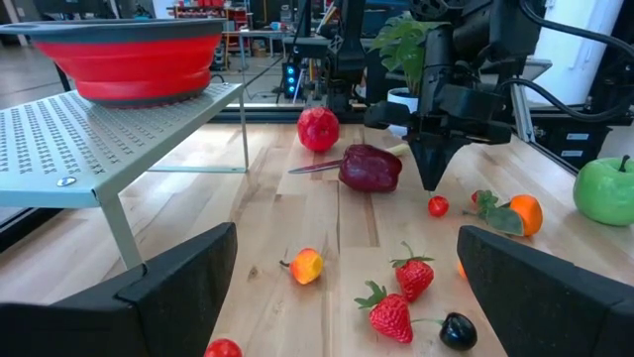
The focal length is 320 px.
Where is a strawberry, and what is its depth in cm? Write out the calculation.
Location: (390, 322)
Opposite edges: (377, 331), (396, 294)
Size in the image = √((396 - 377)² + (331 - 294)²) = 42 px
Physical size ≈ 3.1 cm
Distance = focal length · physical size / size in the image = 320 · 3.1 / 42 = 23.6 cm
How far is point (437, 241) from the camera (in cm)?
35.8
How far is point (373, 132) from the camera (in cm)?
67.8
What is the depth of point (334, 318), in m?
0.268
